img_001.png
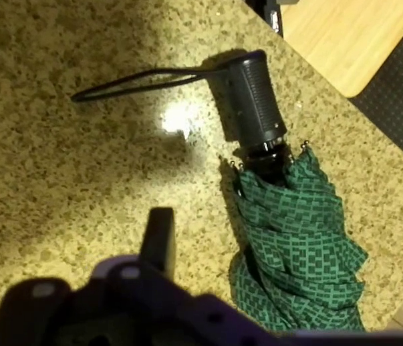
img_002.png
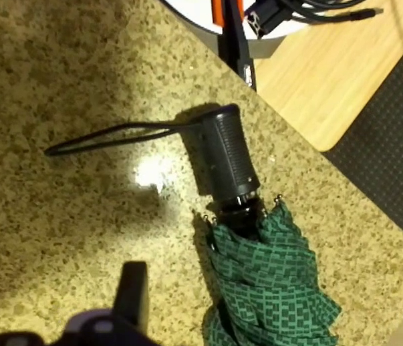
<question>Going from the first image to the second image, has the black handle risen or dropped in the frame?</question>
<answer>dropped</answer>
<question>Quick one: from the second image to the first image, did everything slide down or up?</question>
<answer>up</answer>
